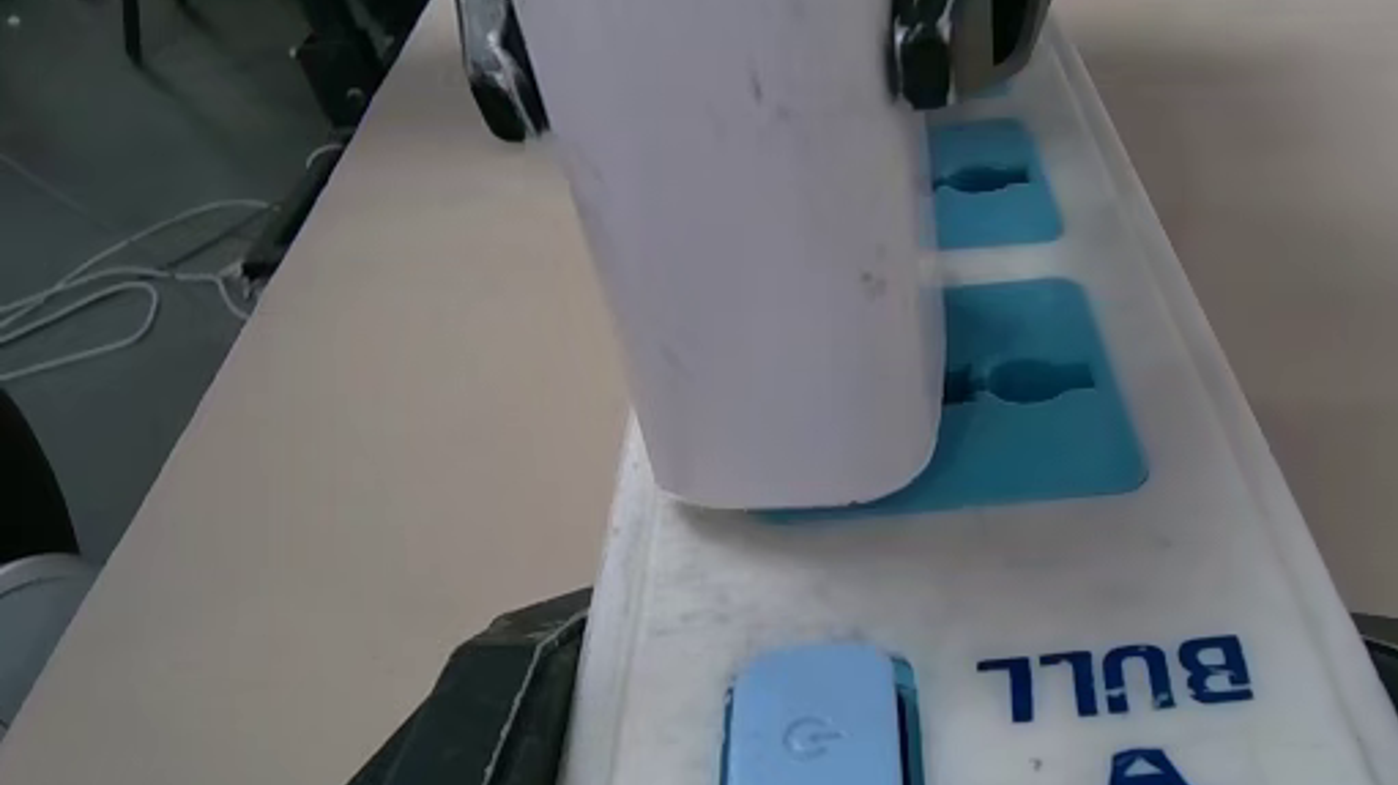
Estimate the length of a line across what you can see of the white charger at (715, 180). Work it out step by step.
Real span ~ 2.6 cm
Opposite edges: (572, 197), (925, 156)
Span in the image = sqrt((925 - 572)**2 + (197 - 156)**2) = 355 px
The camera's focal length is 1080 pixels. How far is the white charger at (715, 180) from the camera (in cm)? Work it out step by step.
Distance = focal length * real span / span in the image = 1080 * 2.6 / 355 = 7.9 cm
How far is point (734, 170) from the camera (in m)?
0.072
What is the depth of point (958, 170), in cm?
13.3
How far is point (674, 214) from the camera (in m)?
0.074
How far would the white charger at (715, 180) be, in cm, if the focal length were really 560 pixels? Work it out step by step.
Distance = focal length * real span / span in the image = 560 * 2.6 / 355 = 4.1 cm
